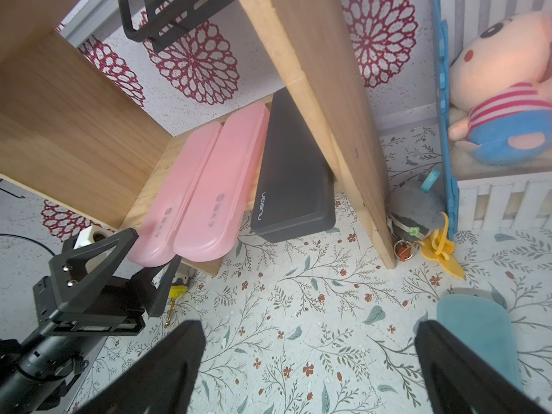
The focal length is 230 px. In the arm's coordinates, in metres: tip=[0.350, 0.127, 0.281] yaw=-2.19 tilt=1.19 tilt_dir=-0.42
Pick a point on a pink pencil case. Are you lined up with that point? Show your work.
Pink pencil case: pixel (205, 239)
Spot straight below the gripper: (406, 382)
Gap right in the image ≈ -0.129 m
Gap up in the image ≈ 0.093 m
Image right, in the arm's axes = (cos(yaw), sin(yaw)) = (cos(-2.19), sin(-2.19)) = (-0.580, -0.814)
Image up, in the arm's axes = (-sin(yaw), cos(yaw)) = (0.814, -0.580)
Move = gap right × image right + gap up × image up = -0.129 × (-0.580, -0.814) + 0.093 × (0.814, -0.580) = (0.151, 0.051) m
New position = tip + move = (0.350, 0.127) + (0.151, 0.051) = (0.501, 0.178) m
Distance to move = √(0.151² + 0.051²) = 0.159 m
Lined up (within 0.02 m)? 0.159 ≥ 0.02, so no
